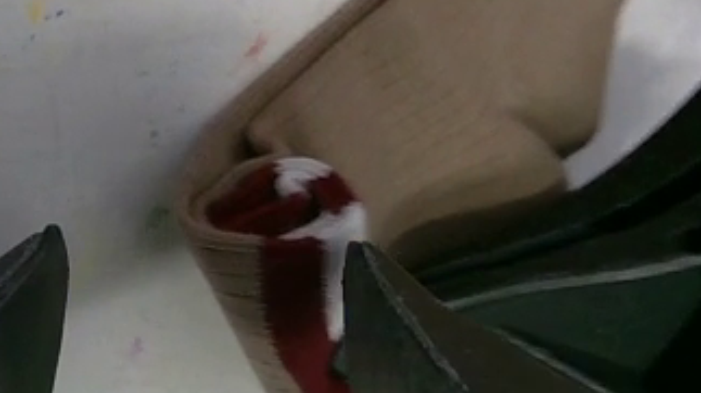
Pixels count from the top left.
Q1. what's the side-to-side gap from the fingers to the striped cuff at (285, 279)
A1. 1.5 centimeters right

